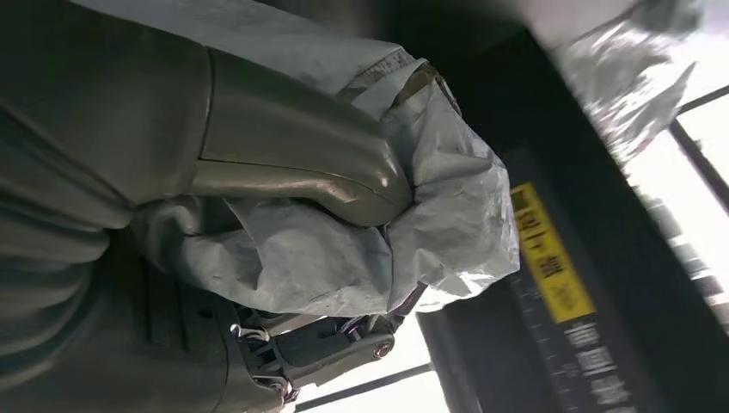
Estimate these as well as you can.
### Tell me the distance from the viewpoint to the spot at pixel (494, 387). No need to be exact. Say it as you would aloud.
twenty-four centimetres

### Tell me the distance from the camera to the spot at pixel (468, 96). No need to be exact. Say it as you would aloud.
thirty centimetres

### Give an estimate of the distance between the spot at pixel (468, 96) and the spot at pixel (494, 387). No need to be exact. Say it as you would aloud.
twenty-two centimetres

